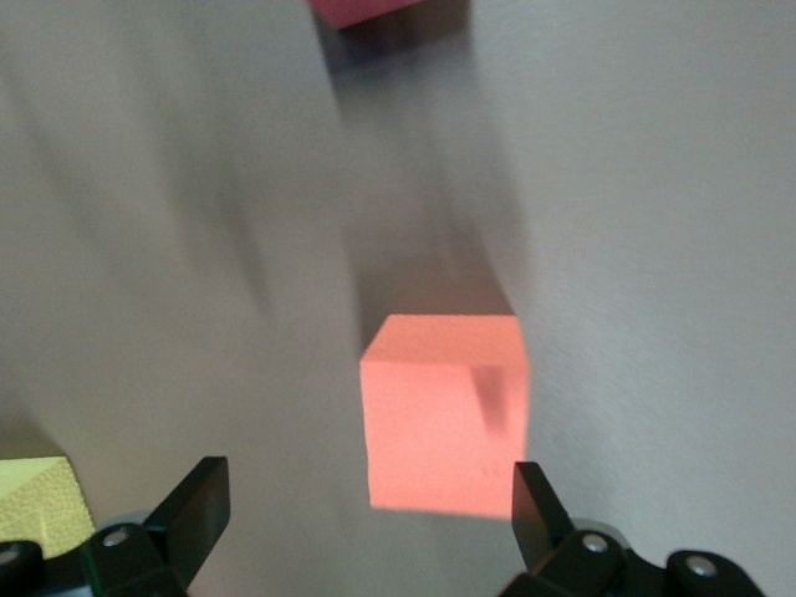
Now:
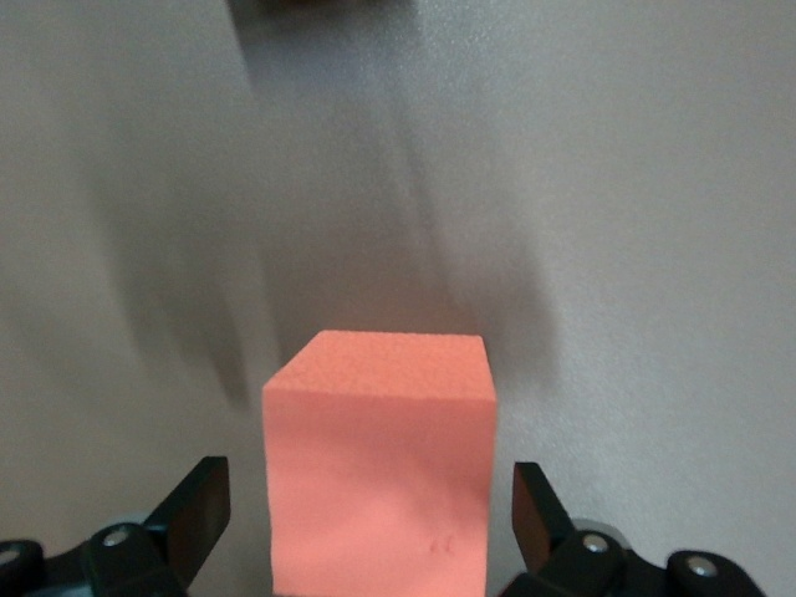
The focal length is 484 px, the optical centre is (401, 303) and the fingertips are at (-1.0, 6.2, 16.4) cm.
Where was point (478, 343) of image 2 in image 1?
[513, 322]
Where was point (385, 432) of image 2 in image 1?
[447, 391]
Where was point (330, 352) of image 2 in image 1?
[401, 333]
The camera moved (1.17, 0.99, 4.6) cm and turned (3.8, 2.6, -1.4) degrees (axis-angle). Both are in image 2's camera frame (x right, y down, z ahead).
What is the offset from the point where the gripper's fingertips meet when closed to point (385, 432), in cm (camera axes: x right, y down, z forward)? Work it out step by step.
Match in image 1: (447, 391)
Lens distortion: small
Corrected for the turn = (447, 391) rotated by (-3.8, -2.6, 1.4) degrees = (423, 425)
Disparity in x = 423 - 385 = 38 px
Pixels from centre = 423 - 401 = 22 px
Depth = (focal length · move right - pixels from centre · move ahead) / disparity = (484 · 1.17 - 22 · 4.6) / 38 = (566.28 - 101.2) / 38 = 465.08 / 38 = 12.2 cm
Right of the camera = (x - centre x) · depth / focal length = (385 - 401) · 12.2 / 484 = -0.4 cm
Down from the camera = (y - centre y) · depth / focal length = (432 - 303) · 12.2 / 484 = 3.3 cm
From the fingertips = (right, down, depth) - fingertips = (-0.4, 3.3, 12.2) - (-1.0, 6.2, 16.4) = (0.6, -2.9, -4.2) cm
Would the fingertips close on that exact spot? no
